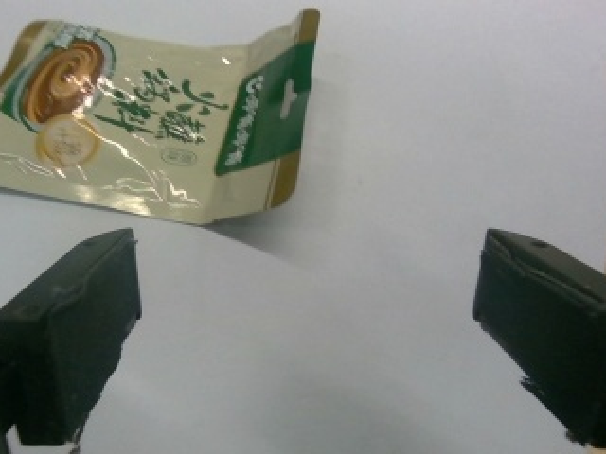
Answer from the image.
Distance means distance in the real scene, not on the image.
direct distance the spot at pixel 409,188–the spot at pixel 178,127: 5 in
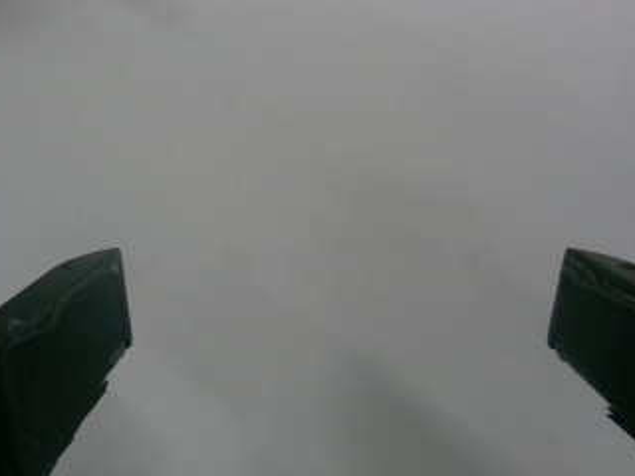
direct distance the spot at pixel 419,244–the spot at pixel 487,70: 5 in
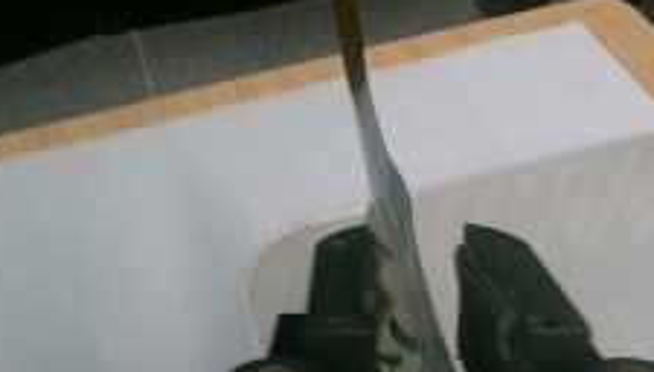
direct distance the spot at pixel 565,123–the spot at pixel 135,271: 9 in
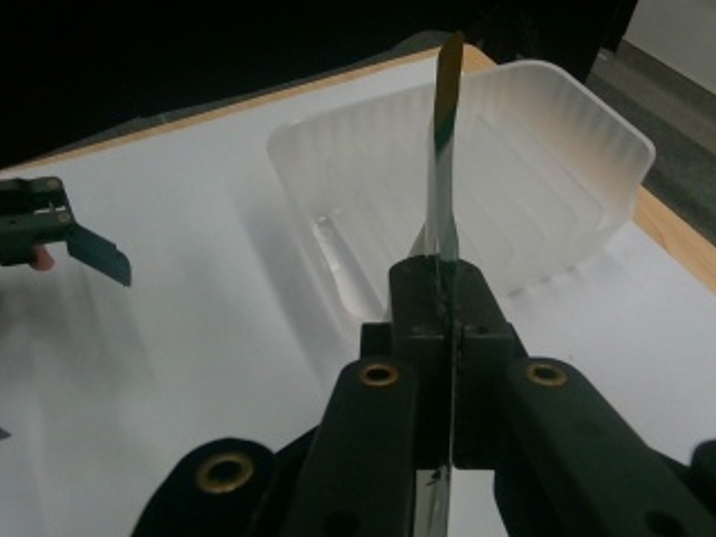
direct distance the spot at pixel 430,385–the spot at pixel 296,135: 11 in
